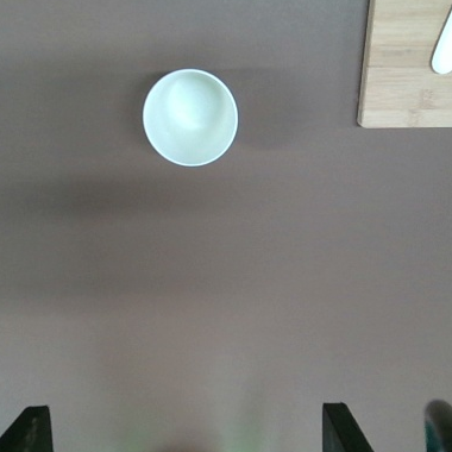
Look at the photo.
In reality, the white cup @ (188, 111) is 8cm wide.
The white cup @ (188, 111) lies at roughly 39cm from the camera.
